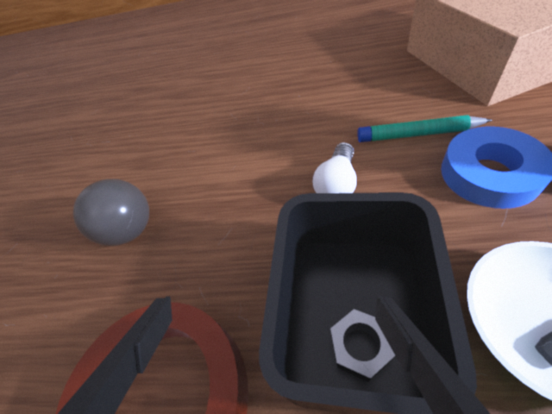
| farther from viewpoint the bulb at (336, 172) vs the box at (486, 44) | box |
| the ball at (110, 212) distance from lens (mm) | 230 |
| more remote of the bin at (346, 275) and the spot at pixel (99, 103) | spot at pixel (99, 103) |
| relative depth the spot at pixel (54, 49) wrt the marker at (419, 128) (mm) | 309 |
